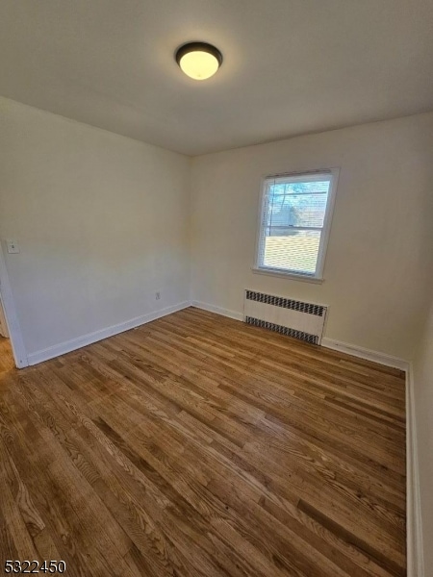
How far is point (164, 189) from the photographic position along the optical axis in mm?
3428

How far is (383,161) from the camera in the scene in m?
2.30

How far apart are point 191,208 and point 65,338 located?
2654 millimetres

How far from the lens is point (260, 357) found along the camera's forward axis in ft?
8.75

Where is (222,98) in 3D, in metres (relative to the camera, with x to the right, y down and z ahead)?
(0.05, -1.58, 1.92)

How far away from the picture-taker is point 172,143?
3.08 m

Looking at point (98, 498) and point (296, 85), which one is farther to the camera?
point (296, 85)

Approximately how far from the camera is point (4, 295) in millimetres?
2188

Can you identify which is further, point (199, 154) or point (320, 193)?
point (199, 154)

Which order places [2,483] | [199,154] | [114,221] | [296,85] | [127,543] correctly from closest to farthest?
[127,543]
[2,483]
[296,85]
[114,221]
[199,154]

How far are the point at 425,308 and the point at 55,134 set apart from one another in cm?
405

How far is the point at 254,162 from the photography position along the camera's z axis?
3107 mm

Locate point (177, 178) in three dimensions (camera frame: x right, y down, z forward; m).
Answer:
(-0.61, -1.72, 3.59)

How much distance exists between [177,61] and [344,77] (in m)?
1.15

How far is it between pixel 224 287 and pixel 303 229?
4.92ft

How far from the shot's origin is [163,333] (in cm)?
320

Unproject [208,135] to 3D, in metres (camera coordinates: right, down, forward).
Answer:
(-0.10, -1.82, 2.73)

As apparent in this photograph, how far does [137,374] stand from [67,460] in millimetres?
886

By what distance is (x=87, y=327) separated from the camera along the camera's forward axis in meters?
2.86

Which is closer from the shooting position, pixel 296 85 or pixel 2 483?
pixel 2 483

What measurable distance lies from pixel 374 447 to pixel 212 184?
3.57 metres

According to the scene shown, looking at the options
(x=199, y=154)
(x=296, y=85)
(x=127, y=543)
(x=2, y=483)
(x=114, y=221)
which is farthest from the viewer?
(x=199, y=154)

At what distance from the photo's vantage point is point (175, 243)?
3.81 m
